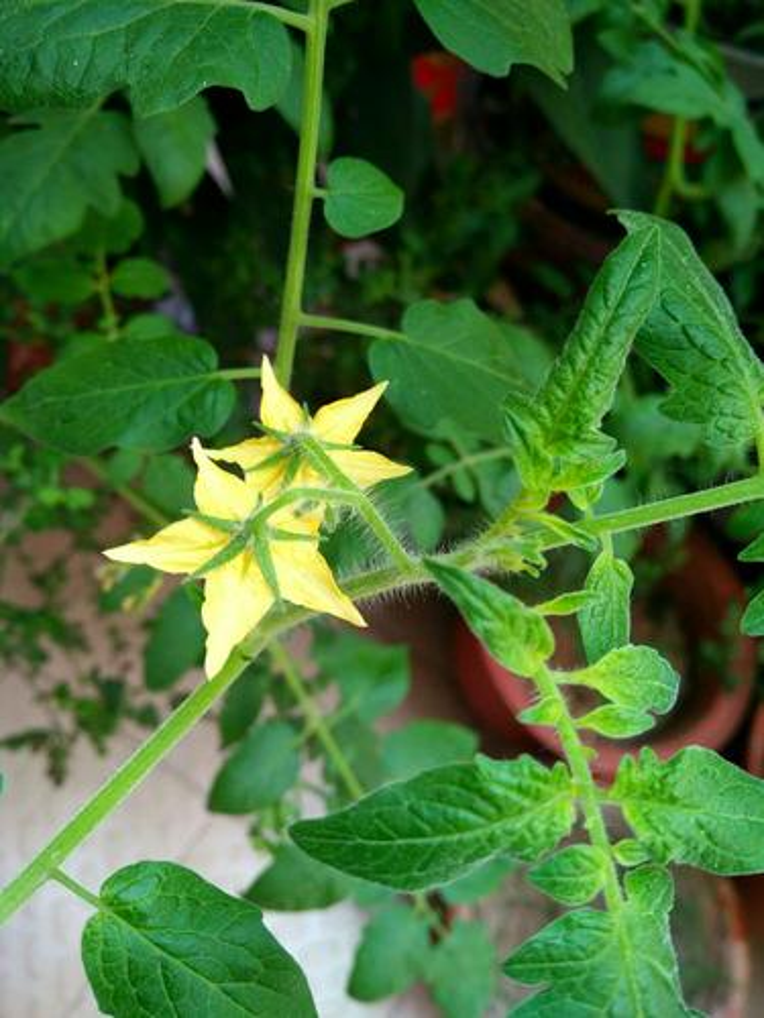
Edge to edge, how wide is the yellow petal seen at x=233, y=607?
0.6 cm
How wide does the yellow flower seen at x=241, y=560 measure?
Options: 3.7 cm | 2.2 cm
2.2 cm
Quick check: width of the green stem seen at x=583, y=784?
0.2 cm
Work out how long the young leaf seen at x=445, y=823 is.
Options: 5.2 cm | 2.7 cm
2.7 cm
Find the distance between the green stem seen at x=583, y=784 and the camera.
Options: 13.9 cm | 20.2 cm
20.2 cm
